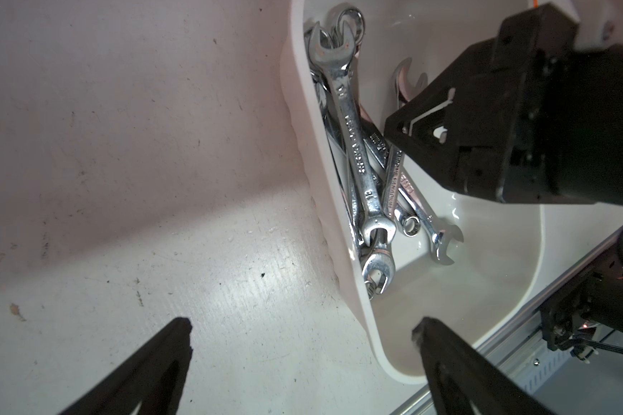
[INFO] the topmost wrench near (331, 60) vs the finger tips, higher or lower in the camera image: higher
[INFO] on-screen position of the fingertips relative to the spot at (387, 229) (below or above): below
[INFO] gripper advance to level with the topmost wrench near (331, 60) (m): 0.116
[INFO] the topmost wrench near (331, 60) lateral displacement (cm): right 1.8
